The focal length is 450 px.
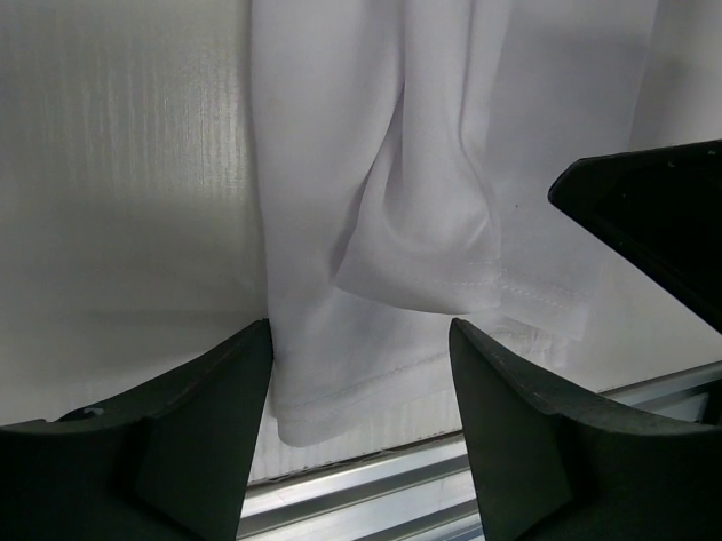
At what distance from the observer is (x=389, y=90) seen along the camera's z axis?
142mm

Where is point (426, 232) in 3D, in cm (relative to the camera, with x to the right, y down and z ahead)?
(2.1, -1.2, 14.4)

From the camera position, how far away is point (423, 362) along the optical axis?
18.1cm

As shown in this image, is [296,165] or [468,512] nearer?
[296,165]

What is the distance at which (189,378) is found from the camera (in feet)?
0.307

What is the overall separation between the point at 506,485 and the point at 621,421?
1.34 inches

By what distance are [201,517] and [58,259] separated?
0.252 ft

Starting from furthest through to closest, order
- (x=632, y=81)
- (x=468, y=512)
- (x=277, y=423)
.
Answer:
(x=468, y=512) → (x=632, y=81) → (x=277, y=423)

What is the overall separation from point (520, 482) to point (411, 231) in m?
0.081

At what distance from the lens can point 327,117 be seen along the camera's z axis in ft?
0.450

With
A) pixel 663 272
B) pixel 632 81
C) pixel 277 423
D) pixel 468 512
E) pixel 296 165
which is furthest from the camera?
pixel 468 512

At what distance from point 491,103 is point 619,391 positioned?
0.193 metres

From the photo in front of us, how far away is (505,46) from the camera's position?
15.7cm

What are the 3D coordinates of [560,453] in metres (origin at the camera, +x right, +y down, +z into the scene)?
(0.030, 0.027, 0.066)

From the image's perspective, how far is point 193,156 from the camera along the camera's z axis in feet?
0.410

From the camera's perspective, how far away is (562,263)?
0.656 ft

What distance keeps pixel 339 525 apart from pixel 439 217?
5.25 inches

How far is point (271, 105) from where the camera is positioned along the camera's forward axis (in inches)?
5.11

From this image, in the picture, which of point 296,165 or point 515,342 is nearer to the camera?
point 296,165

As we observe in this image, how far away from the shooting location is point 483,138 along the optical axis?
0.506ft

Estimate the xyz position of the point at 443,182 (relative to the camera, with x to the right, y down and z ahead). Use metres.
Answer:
(0.026, -0.028, 0.142)

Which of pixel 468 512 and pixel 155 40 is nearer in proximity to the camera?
pixel 155 40

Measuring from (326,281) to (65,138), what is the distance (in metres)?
0.082
